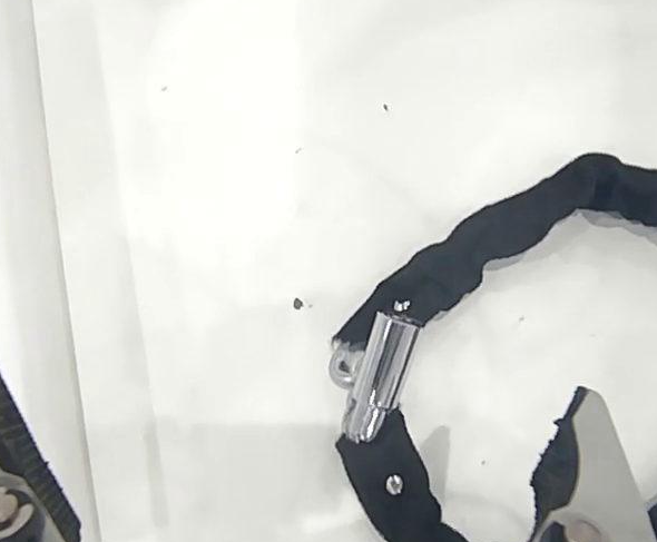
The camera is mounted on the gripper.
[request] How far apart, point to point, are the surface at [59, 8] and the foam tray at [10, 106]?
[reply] The distance is about 81 millimetres.
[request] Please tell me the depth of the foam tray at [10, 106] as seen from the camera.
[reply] About 257 millimetres from the camera.
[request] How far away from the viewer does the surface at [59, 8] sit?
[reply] Estimated at 305 millimetres.
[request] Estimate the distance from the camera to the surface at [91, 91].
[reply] Close to 286 millimetres.
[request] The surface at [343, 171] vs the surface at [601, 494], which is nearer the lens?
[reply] The nearer one is the surface at [601, 494].
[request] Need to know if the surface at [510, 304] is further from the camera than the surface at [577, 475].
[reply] yes
